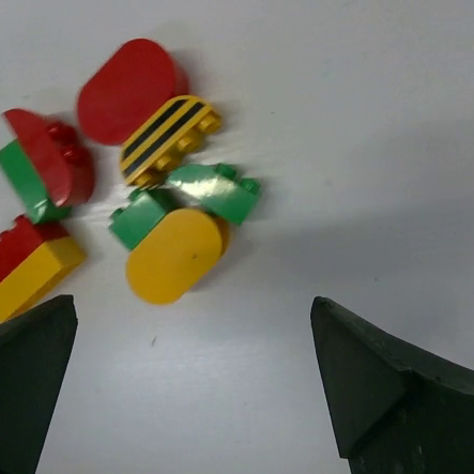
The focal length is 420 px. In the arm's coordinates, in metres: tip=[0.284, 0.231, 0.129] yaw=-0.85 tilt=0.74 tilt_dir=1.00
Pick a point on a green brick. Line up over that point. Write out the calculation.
Green brick: pixel (12, 159)
Spot straight below the gripper: (245, 255)
Offset right in the image ≈ -0.132 m
Offset up in the image ≈ 0.057 m
Image right, in the arm's axes = (cos(yaw), sin(yaw)) = (cos(-0.85), sin(-0.85)) = (0.660, -0.751)
Image up, in the arm's axes = (-sin(yaw), cos(yaw)) = (0.751, 0.660)
Move = offset right * image right + offset up * image up = -0.132 * (0.660, -0.751) + 0.057 * (0.751, 0.660) = (-0.044, 0.137) m
Target = tip + move = (0.284, 0.231) + (-0.044, 0.137) = (0.240, 0.368) m
Length of the move = sqrt((-0.044)^2 + 0.137^2) = 0.144 m
Lined up already (within 0.02 m)? 0.144 >= 0.02, so no
